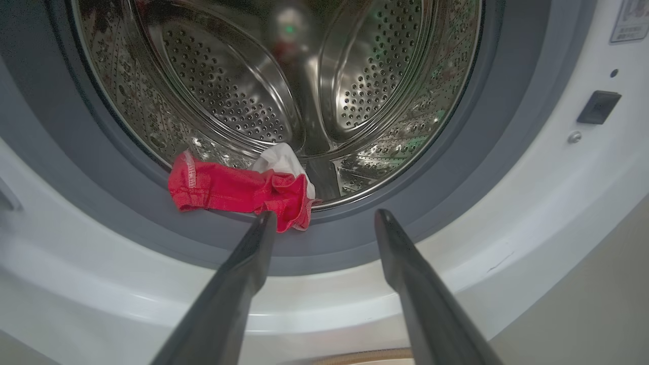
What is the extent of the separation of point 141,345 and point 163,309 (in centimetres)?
7.7

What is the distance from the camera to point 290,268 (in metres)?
0.227

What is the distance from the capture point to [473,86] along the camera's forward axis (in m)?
0.180

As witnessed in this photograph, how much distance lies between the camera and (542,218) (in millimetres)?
201

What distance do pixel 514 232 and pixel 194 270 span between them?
0.283 meters

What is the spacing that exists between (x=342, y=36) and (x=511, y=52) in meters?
0.271

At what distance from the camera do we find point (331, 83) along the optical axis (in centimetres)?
42.2

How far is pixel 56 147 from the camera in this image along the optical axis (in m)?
0.136

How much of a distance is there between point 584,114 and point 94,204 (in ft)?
1.071

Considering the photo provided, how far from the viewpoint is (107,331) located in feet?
0.753

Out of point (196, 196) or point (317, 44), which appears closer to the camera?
point (196, 196)

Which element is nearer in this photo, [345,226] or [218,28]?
[345,226]

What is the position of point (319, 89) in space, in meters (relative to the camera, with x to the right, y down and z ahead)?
(-0.008, -0.151, 0.432)

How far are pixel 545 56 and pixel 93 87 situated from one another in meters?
0.288

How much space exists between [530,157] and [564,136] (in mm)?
24

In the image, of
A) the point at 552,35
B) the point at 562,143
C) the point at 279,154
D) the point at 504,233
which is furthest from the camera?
the point at 279,154

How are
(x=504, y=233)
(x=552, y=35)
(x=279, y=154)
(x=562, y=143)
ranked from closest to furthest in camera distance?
1. (x=552, y=35)
2. (x=562, y=143)
3. (x=504, y=233)
4. (x=279, y=154)

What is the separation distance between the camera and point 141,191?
0.188 metres

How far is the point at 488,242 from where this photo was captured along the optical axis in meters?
0.222

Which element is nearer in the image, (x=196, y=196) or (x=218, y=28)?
(x=196, y=196)

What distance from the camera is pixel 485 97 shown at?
170 millimetres

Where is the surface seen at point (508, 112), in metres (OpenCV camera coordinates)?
(0.117, -0.041, 0.153)

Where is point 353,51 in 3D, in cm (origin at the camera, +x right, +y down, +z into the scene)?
(4.6, -19.6, 38.6)
